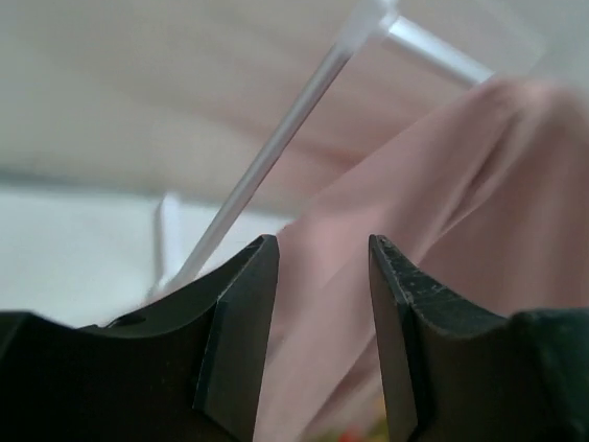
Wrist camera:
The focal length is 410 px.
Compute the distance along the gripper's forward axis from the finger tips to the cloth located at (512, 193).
5.1 cm

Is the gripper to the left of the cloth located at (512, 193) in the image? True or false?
True

